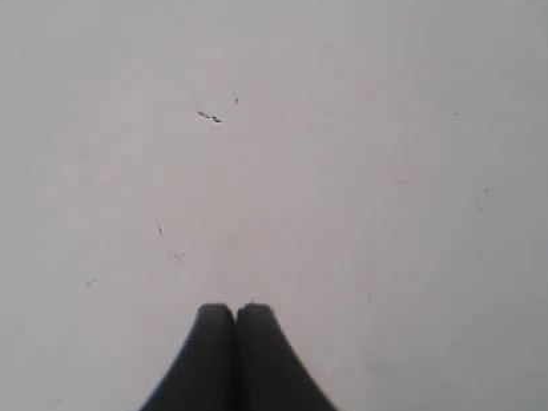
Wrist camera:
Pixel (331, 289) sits 0.25 meters from the camera.
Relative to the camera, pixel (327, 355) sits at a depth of 0.23 meters.
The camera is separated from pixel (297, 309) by 0.25 meters.
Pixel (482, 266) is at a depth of 0.25 meters.
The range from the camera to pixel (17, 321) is 0.25 meters.
